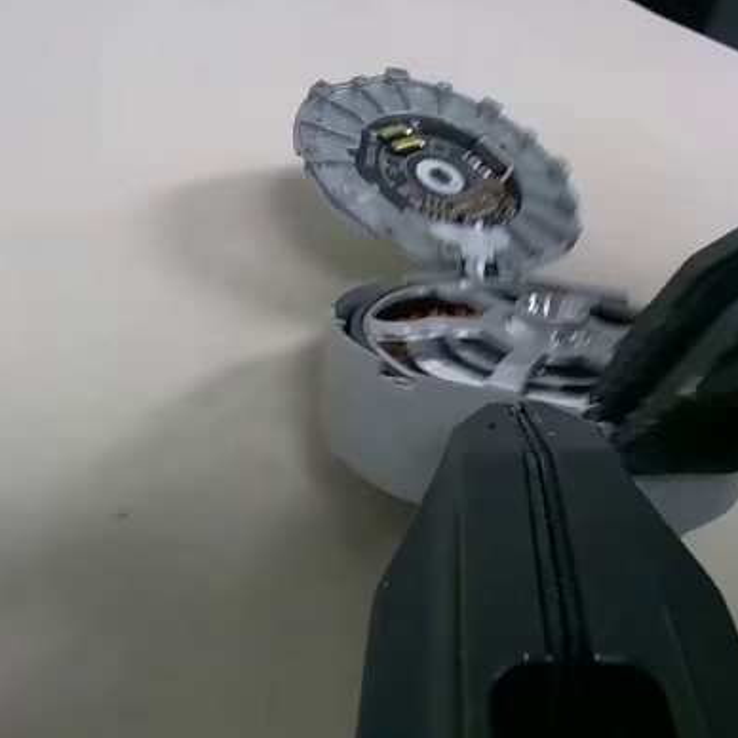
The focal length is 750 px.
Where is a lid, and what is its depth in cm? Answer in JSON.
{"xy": [425, 162], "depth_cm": 22.2}
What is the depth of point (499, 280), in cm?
18.9
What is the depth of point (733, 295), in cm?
11.2
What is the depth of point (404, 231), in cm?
19.8
